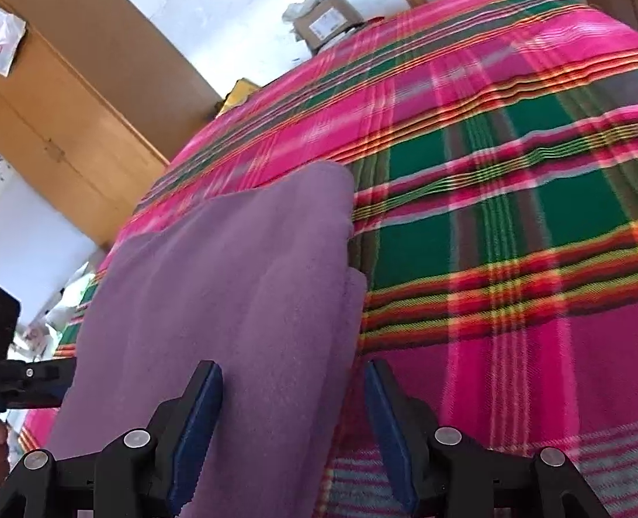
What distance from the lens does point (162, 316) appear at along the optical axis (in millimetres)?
171

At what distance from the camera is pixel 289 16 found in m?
1.169

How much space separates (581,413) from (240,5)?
1636mm

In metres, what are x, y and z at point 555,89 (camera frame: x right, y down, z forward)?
(0.147, -0.105, 0.169)

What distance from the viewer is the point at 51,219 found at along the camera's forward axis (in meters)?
1.498

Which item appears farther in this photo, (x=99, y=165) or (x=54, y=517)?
(x=99, y=165)

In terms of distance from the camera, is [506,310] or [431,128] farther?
[431,128]

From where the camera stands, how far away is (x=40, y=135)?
3.702 ft

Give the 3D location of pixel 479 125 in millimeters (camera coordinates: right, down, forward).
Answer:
(97, -80, 191)

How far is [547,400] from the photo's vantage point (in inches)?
3.42

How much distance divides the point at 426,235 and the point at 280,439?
0.111 m

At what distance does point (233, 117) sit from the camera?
0.640 metres

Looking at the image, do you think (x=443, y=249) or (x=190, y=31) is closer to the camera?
(x=443, y=249)

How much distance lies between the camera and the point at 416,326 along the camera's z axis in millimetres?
135

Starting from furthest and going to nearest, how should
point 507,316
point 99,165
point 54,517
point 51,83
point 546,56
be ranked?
point 99,165 > point 51,83 > point 546,56 > point 507,316 > point 54,517

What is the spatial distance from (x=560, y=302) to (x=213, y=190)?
376 millimetres

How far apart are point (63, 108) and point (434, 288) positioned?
4.844ft

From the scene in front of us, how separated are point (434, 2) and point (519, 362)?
1.945ft

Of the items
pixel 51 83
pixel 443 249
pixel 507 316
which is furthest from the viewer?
pixel 51 83

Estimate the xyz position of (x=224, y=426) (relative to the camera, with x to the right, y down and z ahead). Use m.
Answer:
(-0.031, 0.056, 0.108)

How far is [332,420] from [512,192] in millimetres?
125

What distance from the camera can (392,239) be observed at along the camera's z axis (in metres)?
0.175

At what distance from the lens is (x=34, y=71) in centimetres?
89.5
